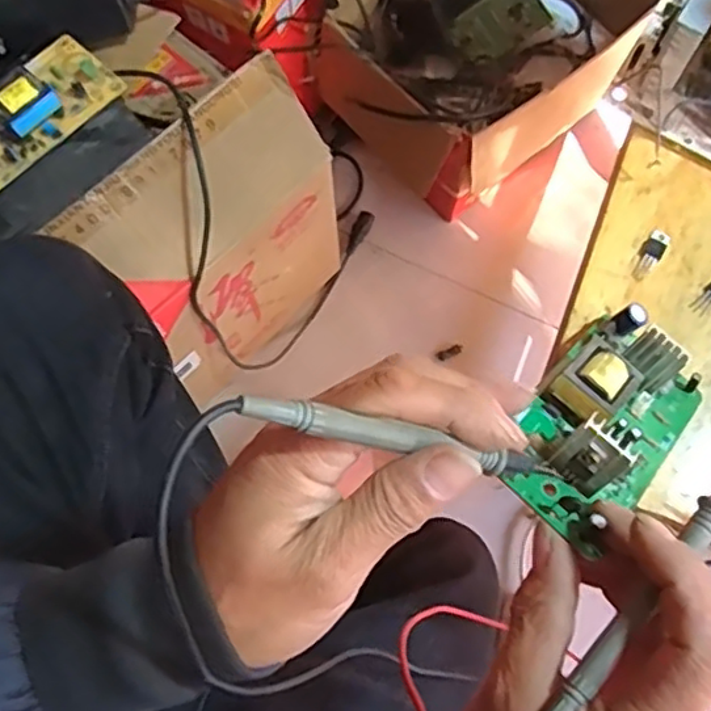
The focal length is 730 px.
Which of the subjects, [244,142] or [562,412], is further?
[244,142]

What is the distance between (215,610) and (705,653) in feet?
0.531

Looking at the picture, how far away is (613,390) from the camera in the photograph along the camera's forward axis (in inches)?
12.10

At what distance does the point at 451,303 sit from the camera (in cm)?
96.7

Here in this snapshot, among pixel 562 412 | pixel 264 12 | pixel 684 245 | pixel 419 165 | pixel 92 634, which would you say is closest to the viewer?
pixel 92 634

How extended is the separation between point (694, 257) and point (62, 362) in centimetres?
39.5

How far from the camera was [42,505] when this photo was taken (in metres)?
0.490

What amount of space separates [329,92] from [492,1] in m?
0.279

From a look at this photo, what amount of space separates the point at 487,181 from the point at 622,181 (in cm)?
51.5

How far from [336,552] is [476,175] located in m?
0.702

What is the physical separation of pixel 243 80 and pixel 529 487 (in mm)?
467

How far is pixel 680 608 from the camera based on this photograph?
233 millimetres

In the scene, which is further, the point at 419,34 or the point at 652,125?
the point at 419,34

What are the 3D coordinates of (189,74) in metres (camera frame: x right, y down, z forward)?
(-0.154, -0.263, 0.712)

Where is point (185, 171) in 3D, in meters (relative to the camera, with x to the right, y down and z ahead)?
(-0.140, -0.153, 0.630)

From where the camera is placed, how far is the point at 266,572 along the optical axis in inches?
9.64

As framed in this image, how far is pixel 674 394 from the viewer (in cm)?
34.8

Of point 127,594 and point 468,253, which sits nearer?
point 127,594

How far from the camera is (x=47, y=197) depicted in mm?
599

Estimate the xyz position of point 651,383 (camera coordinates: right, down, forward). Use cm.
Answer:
(13.8, 1.3, 33.2)

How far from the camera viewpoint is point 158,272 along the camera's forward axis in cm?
65.7

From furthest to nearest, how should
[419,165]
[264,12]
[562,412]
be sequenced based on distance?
[419,165]
[264,12]
[562,412]

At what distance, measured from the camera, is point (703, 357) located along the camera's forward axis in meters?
0.364
